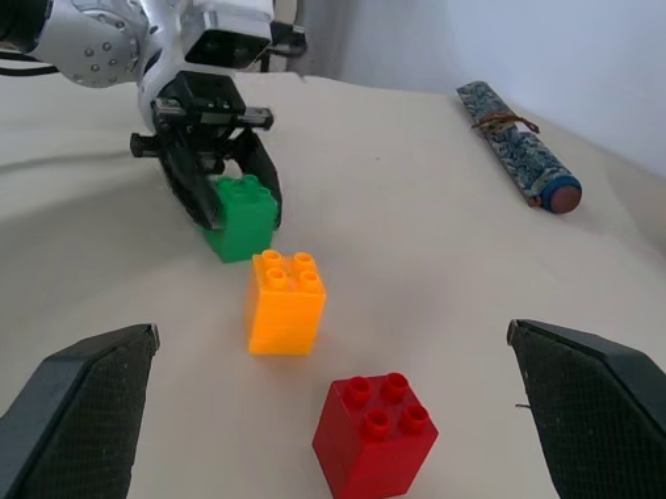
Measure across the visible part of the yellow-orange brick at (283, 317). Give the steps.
True size ≈ 4.8 cm
Opposite edges: (279, 354), (290, 257)
Apparent size = sqrt((290 - 279)^2 + (354 - 257)^2) = 98 px
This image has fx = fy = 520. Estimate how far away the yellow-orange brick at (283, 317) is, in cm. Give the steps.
Distance from the camera = focal length * true size / apparent size = 520 * 4.8 / 98 = 25.5 cm
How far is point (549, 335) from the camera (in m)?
0.089
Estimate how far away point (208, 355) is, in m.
0.255
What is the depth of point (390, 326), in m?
0.301
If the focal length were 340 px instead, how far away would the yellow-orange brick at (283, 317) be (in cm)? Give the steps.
Distance from the camera = focal length * true size / apparent size = 340 * 4.8 / 98 = 16.7 cm
